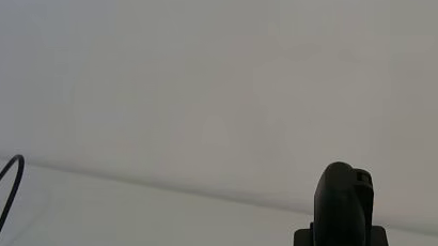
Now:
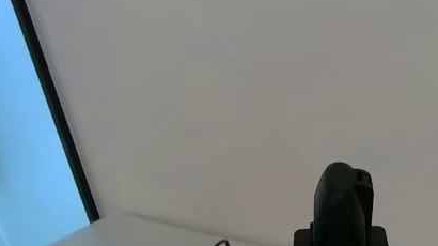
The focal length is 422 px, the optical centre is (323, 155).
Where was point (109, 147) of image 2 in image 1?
out of view
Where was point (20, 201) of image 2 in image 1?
out of view
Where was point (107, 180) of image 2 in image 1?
out of view
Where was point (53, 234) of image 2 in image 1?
out of view
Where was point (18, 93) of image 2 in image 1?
out of view
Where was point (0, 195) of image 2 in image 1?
out of view
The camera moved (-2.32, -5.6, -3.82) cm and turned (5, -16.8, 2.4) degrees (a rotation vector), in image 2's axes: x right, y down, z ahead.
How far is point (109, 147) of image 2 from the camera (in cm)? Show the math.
Match in image 1: out of view, so can't triangulate
Depth ≈ 78.9 cm
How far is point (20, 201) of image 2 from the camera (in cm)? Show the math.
Match in image 1: out of view, so can't triangulate
Depth ≈ 124.0 cm
